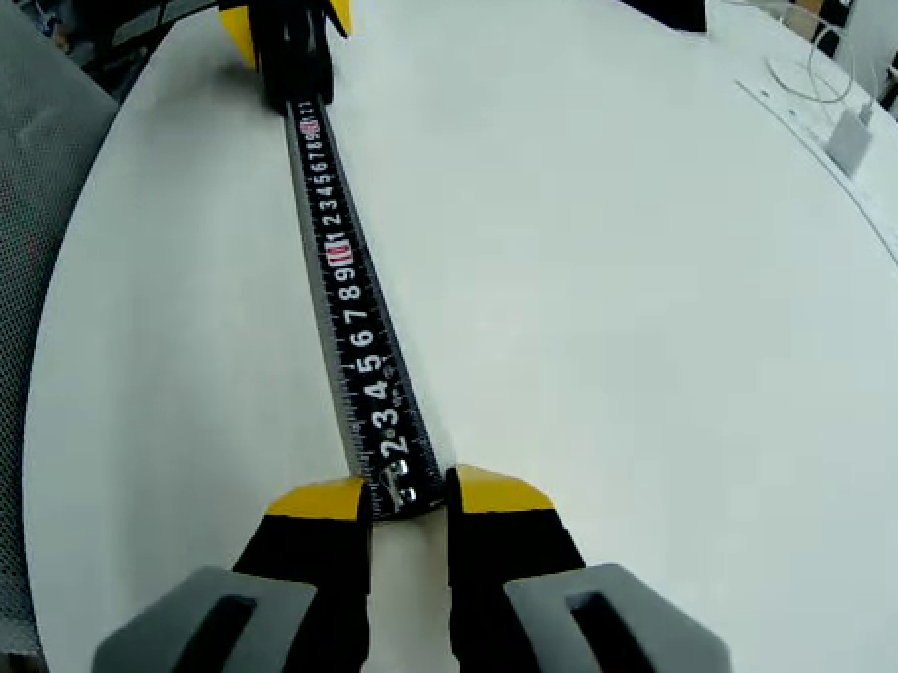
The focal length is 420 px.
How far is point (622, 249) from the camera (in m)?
0.173
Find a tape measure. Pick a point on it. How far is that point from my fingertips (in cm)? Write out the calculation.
Where the fingertips would meet: pixel (408, 470), depth ≈ 12.5 cm
Tape measure: pixel (374, 395), depth ≈ 13.4 cm
Forward = object depth - fingertip depth = 13.4 - 12.5 = 0.9 cm
Right of the fingertips ≈ -1.1 cm
Down from the fingertips ≈ -2.3 cm
Distance = sqrt(forward^2 + right^2 + down^2) = sqrt(0.9^2 + (-1.1)^2 + (-2.3)^2) = 2.7 cm
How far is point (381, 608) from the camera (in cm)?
10.2
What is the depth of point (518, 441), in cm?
13.1
